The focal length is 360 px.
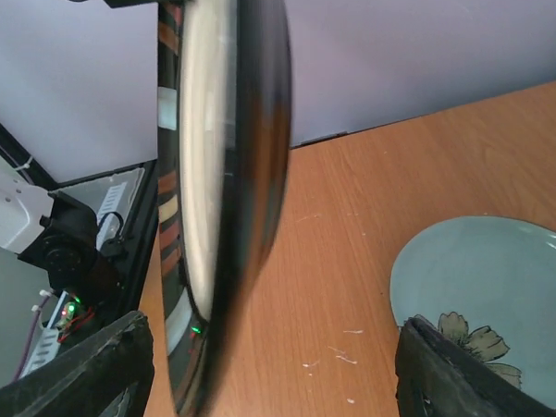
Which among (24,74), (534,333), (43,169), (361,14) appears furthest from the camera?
(43,169)

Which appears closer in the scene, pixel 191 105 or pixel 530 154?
pixel 191 105

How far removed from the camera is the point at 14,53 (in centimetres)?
57.3

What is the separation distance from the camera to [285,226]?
503 mm

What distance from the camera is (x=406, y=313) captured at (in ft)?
1.18

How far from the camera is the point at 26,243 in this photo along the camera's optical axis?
38.6 centimetres

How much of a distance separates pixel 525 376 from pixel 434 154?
0.31 meters

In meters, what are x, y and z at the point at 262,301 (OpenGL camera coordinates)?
(-0.019, -0.111, -0.429)

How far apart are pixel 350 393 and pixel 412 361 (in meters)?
0.30

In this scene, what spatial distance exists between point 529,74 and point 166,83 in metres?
0.65

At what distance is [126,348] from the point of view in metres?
0.07

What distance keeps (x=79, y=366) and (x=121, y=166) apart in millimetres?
746

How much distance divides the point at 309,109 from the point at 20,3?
47.3 cm

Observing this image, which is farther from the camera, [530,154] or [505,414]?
[530,154]

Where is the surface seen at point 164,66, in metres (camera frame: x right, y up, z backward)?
(-0.071, 0.089, -0.223)

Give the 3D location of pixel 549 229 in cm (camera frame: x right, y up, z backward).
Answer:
(27.2, -2.1, -36.2)

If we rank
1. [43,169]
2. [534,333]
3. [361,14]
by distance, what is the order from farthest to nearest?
[43,169]
[361,14]
[534,333]

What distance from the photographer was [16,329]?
1.664 ft

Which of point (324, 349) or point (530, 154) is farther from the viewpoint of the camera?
point (530, 154)

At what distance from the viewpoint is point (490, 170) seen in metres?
0.47

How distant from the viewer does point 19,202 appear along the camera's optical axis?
37.3cm

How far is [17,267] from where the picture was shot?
0.60 metres

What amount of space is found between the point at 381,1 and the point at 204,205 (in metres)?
0.49
